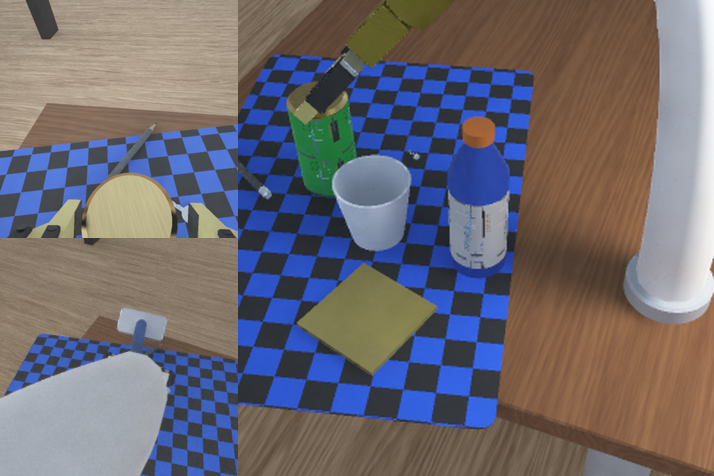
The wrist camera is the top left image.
- tool tip to the pen along axis (centimetres): 15.8
- Wrist-cam up/down from the gripper's centerline toward the pen: up
